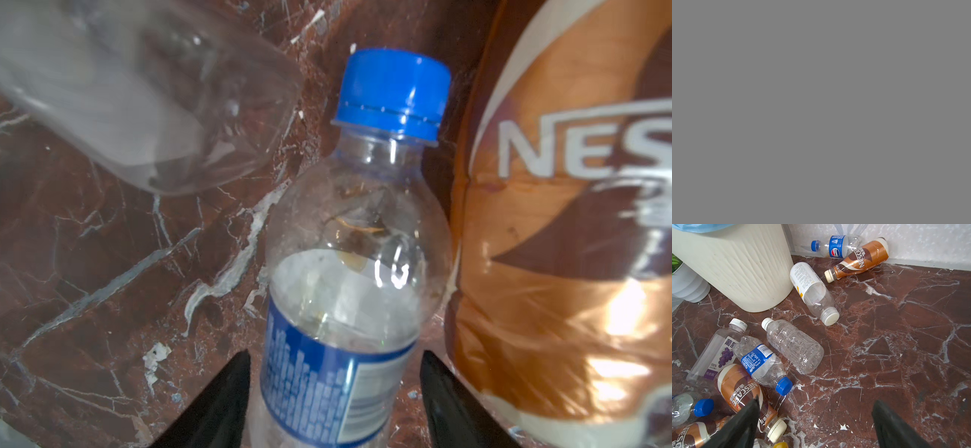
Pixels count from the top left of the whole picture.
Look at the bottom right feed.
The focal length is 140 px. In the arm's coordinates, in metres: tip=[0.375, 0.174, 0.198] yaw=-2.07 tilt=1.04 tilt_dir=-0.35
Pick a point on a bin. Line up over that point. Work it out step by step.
Bin: pixel (734, 267)
Where the gripper would land: (837, 413)
Gap right in the image ≈ -0.174 m
Gap up in the image ≈ 0.240 m
Image right, in the arm's axes = (cos(yaw), sin(yaw)) = (cos(-2.07), sin(-2.07)) = (-0.479, -0.878)
Image up, in the arm's axes = (-sin(yaw), cos(yaw)) = (0.878, -0.479)
Move = gap right × image right + gap up × image up = -0.174 × (-0.479, -0.878) + 0.240 × (0.878, -0.479) = (0.294, 0.038) m
New position = tip + move = (0.375, 0.174) + (0.294, 0.038) = (0.669, 0.212) m
Distance to move = √(0.294² + 0.038²) = 0.296 m
Already lined up (within 0.02 m)? 0.296 ≥ 0.02, so no
